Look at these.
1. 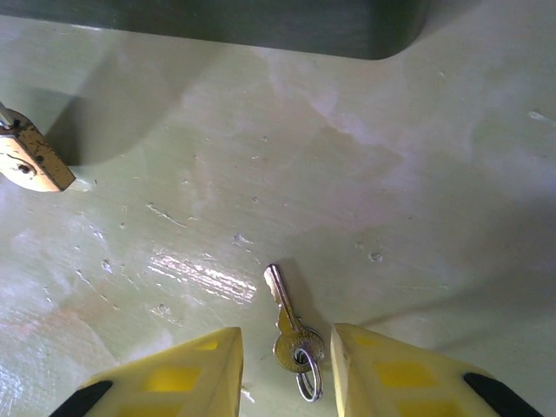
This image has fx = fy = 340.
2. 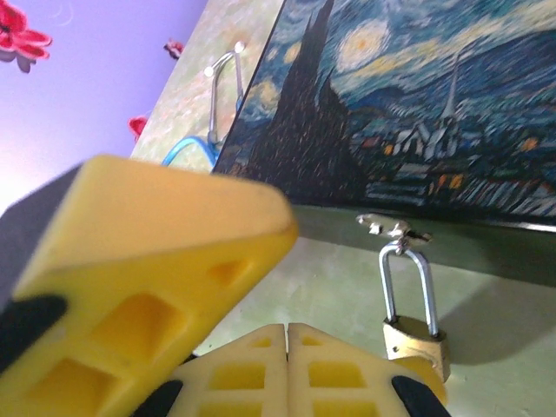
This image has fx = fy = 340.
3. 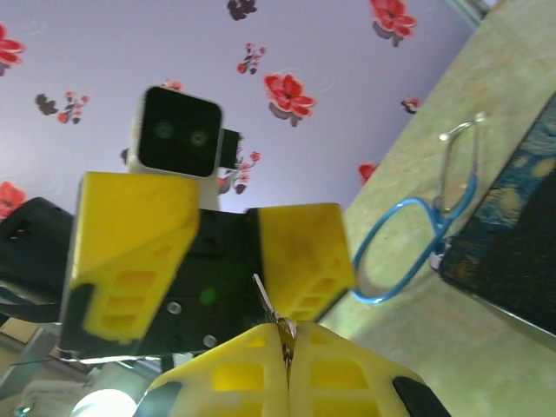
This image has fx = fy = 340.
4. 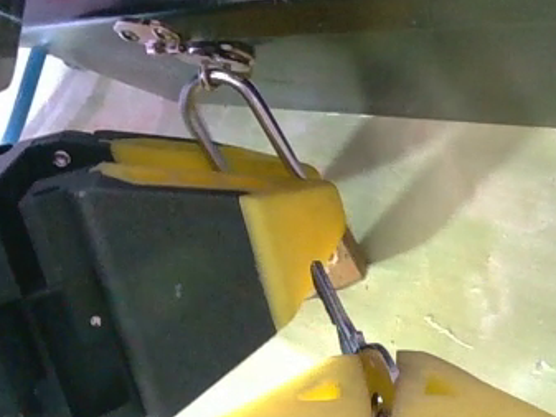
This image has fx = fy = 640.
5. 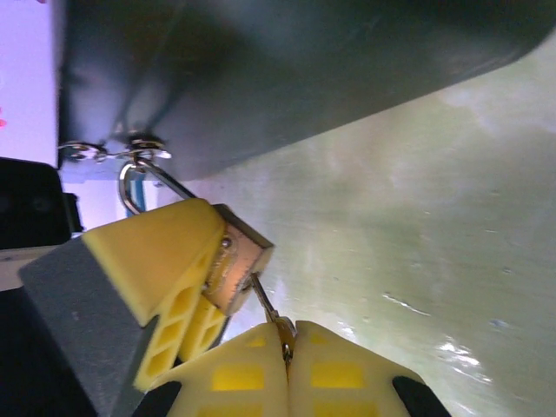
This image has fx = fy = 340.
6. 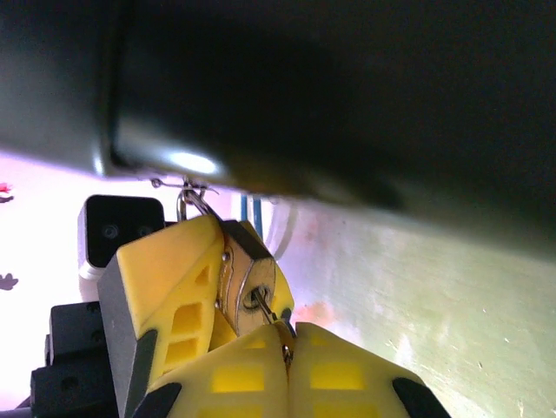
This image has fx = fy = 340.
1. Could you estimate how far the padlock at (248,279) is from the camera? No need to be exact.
10 centimetres.
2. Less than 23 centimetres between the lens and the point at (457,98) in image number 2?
Yes.
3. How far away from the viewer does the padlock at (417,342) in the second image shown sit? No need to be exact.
16 centimetres.
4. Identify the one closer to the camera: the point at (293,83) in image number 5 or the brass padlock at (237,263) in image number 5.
The point at (293,83) in image number 5.
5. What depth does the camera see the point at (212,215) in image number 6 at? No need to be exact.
11 centimetres.
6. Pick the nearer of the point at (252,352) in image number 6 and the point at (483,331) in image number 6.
The point at (252,352) in image number 6.
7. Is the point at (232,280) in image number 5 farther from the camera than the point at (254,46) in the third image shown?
No.
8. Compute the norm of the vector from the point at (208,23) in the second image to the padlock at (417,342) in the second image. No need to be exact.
60 centimetres.
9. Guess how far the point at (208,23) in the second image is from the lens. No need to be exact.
58 centimetres.
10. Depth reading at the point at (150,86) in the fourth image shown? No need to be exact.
27 centimetres.
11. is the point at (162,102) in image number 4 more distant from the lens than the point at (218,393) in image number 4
Yes.
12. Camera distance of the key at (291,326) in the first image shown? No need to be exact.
11 centimetres.
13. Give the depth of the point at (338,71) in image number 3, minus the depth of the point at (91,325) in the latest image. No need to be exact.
56 centimetres.
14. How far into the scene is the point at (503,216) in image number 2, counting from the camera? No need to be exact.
10 centimetres.
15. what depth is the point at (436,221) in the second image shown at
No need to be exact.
12 centimetres.
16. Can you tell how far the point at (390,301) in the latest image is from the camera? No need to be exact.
16 centimetres.
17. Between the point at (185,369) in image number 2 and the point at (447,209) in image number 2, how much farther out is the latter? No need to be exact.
5 centimetres.
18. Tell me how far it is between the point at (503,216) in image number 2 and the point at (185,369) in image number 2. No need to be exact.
10 centimetres.
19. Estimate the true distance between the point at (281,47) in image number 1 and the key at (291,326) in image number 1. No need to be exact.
8 centimetres.
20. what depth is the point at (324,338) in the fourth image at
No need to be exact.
20 centimetres.
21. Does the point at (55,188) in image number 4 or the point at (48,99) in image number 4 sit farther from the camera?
The point at (48,99) in image number 4.
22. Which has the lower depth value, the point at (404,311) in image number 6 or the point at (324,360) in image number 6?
The point at (324,360) in image number 6.
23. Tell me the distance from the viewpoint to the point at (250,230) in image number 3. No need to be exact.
17 centimetres.
